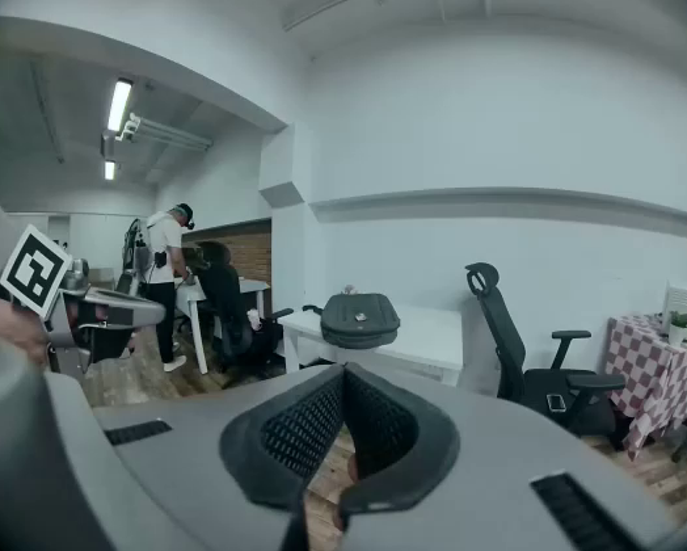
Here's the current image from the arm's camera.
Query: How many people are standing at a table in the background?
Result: One person is standing at a table in the background.
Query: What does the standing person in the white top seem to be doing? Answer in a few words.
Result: Working at a white table
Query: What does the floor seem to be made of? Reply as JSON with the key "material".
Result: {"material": "wood or wood-look planks"}
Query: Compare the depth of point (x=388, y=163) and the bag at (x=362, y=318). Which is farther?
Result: Point (x=388, y=163)
